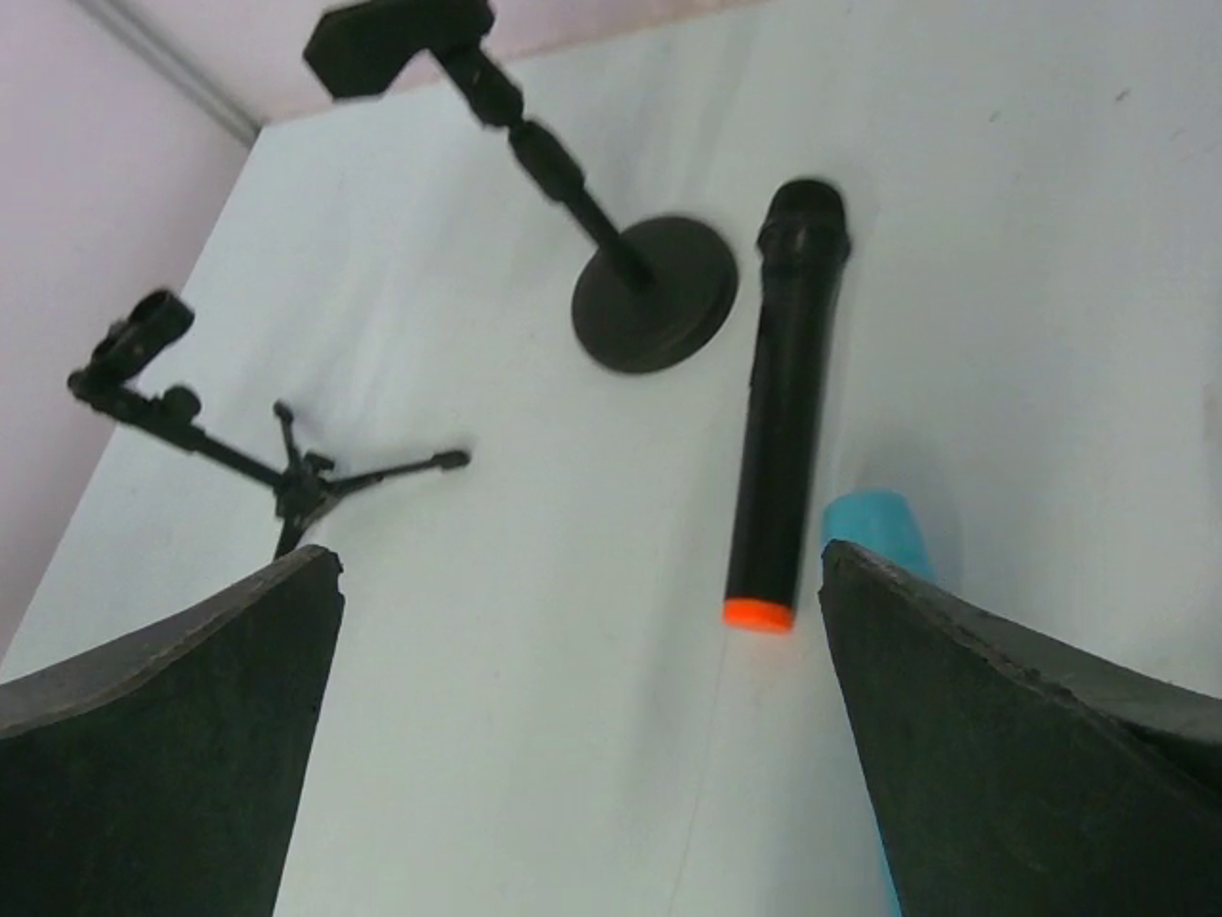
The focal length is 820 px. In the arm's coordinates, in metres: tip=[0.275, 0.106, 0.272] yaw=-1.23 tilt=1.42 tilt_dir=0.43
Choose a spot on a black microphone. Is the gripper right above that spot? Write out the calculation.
Black microphone: pixel (804, 243)
Where the gripper would land: (890, 765)
Gap right in the picture ≈ 0.013 m, after correcting for the viewing angle (in raw pixels, the point is left of the landing spot)
Gap up in the picture ≈ 0.248 m
Picture right, in the arm's axes = (cos(yaw), sin(yaw)) = (cos(-1.23), sin(-1.23)) = (0.334, -0.942)
Picture up, in the arm's axes = (-sin(yaw), cos(yaw)) = (0.942, 0.334)
Move = gap right * picture right + gap up * picture up = 0.013 * (0.334, -0.942) + 0.248 * (0.942, 0.334) = (0.238, 0.071) m
New position = tip + move = (0.275, 0.106) + (0.238, 0.071) = (0.513, 0.177) m
Length of the move = sqrt(0.238^2 + 0.071^2) = 0.248 m
Lined up (within 0.02 m)? 0.248 >= 0.02, so no
